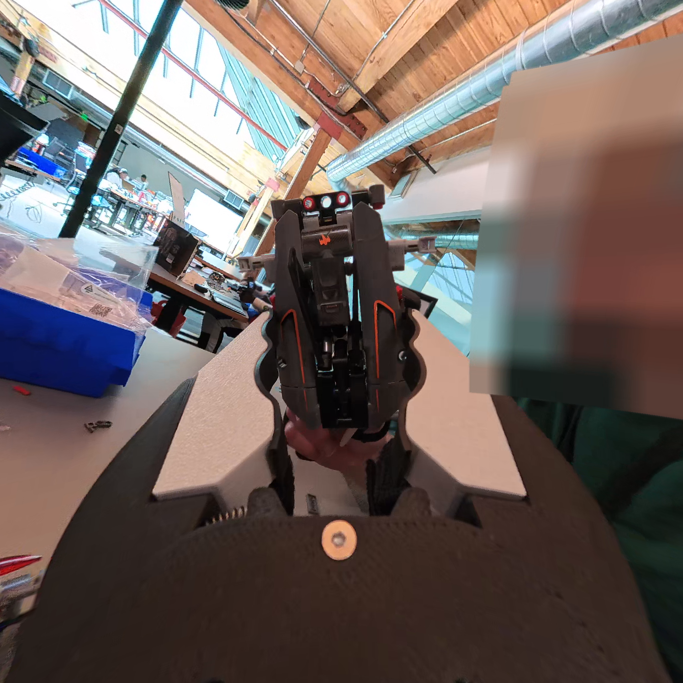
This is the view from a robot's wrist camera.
Please verify whether the lens is less than 30 cm from the dark grey lego assembly @ (329,259).
Answer: Yes
how far is it the blue bin @ (66,344) to the dark grey lego assembly @ (329,259)
Measure in centimeters.
Answer: Approximately 35.6 cm
Which is closest to the camera between the blue bin @ (66,344) and point (68,125)?
Answer: The blue bin @ (66,344)
